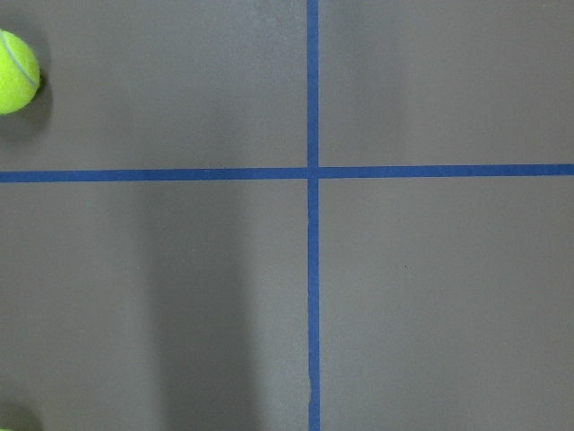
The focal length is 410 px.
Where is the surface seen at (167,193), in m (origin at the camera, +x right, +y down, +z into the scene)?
(-0.107, -0.018, 0.370)

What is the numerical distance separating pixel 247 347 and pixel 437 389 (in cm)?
17.4

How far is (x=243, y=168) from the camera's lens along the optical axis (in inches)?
14.49

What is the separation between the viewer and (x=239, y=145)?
36.7 centimetres

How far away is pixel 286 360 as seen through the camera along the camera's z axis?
372mm

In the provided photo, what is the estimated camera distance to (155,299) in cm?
37.3

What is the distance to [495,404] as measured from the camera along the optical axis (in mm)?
369

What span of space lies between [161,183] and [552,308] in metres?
0.364

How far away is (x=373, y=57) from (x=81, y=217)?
0.296 meters

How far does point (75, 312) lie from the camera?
374mm

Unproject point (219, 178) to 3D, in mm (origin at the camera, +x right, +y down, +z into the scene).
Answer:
(-61, -32, 369)

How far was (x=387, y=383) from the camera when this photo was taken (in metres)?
0.370

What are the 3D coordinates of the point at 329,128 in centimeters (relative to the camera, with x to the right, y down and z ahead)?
(3.7, -7.5, 36.5)

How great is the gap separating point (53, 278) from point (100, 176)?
10.2 cm

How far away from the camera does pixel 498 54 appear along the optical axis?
1.184ft

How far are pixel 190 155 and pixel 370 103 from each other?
0.166 metres

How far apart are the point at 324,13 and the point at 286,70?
0.194 ft

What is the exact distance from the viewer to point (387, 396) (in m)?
0.370
